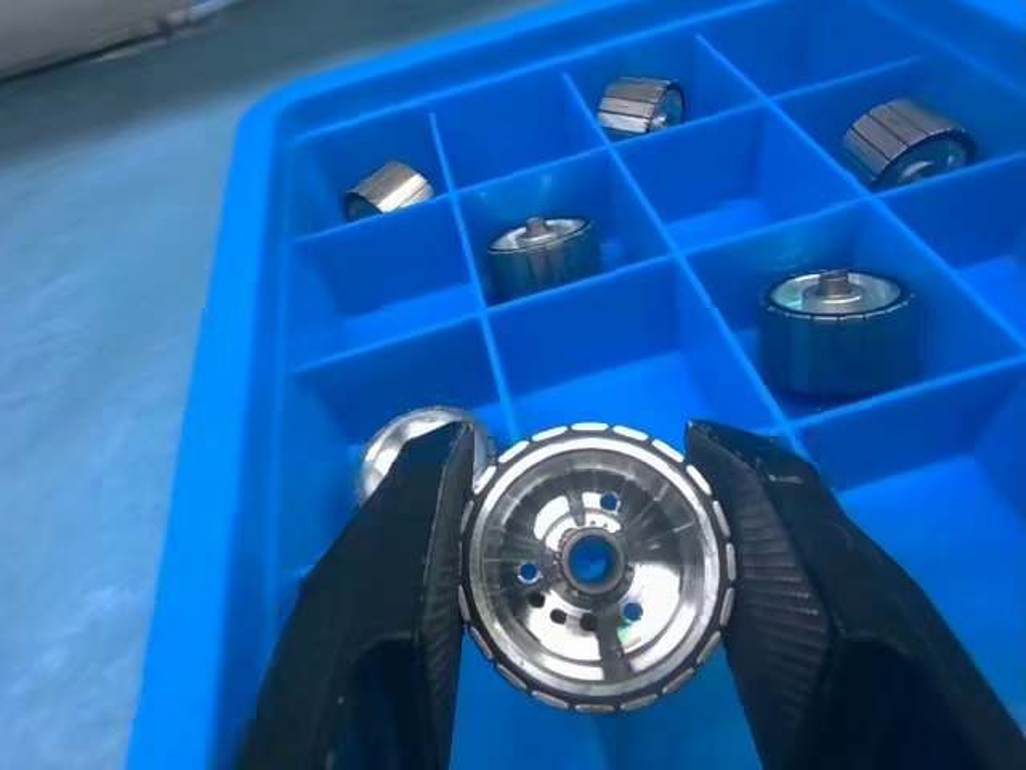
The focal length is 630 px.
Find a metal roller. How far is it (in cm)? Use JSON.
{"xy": [597, 584], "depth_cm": 8.8}
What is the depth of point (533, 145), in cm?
23.4
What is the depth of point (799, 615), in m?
0.07
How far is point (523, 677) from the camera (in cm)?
8.5
